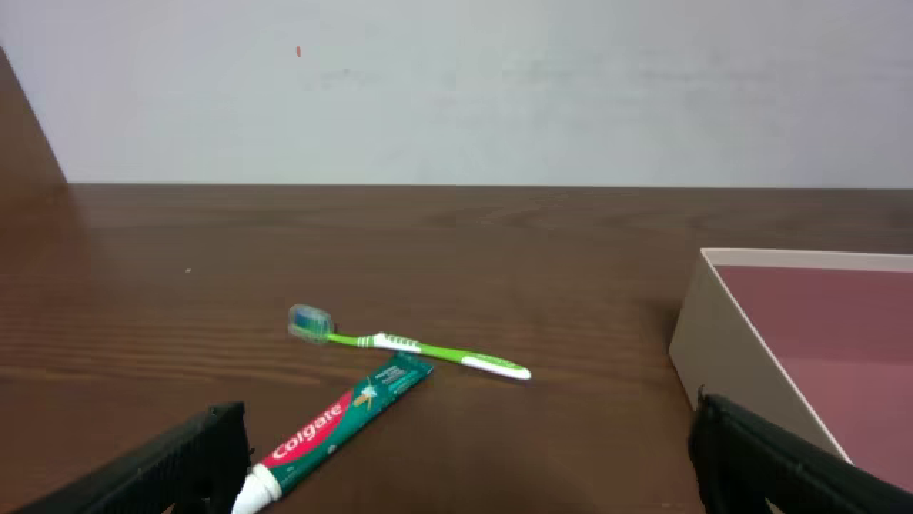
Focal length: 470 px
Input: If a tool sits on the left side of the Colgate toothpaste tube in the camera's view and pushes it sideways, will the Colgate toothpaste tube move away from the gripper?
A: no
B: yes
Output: A
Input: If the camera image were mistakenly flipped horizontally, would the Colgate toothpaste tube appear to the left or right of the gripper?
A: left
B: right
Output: B
